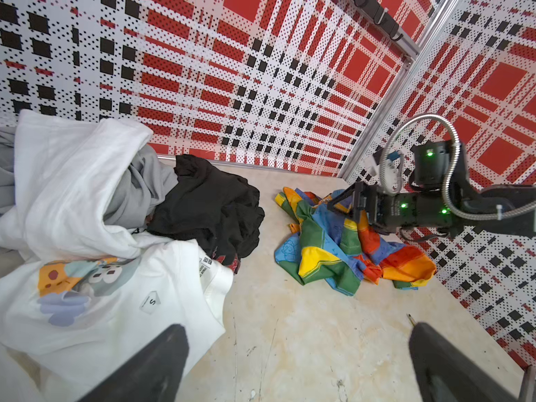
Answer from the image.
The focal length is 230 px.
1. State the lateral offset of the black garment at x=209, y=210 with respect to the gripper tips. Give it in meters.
0.116 m to the left, approximately.
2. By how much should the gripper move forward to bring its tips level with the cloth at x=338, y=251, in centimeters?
Looks like 31.2 cm.
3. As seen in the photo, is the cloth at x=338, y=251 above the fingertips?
Yep.
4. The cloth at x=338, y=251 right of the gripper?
Yep.
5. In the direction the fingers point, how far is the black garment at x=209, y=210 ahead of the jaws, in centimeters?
21.7 cm forward.
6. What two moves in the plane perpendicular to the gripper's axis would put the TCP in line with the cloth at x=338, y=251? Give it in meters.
It's 0.085 m to the right and 0.197 m down in the gripper's frame.
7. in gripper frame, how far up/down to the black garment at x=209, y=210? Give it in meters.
Move the gripper 0.060 m down.
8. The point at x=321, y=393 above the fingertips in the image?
Nope.
